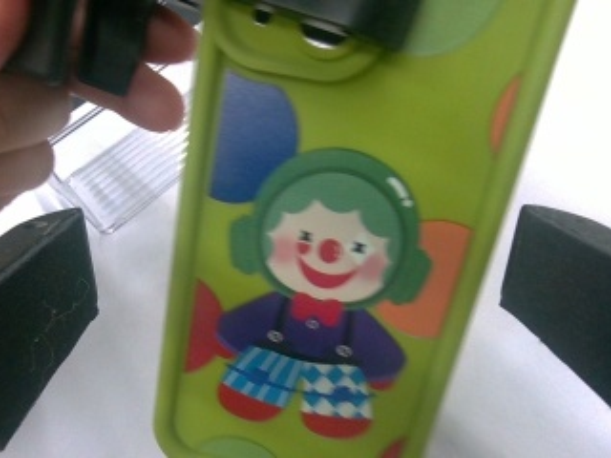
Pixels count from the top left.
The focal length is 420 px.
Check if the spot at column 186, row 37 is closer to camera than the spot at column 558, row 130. Yep.
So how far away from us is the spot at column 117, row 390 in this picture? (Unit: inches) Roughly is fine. 8 inches.
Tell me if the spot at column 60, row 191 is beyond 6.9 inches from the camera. Yep.
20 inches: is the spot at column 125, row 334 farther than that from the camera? Nope.
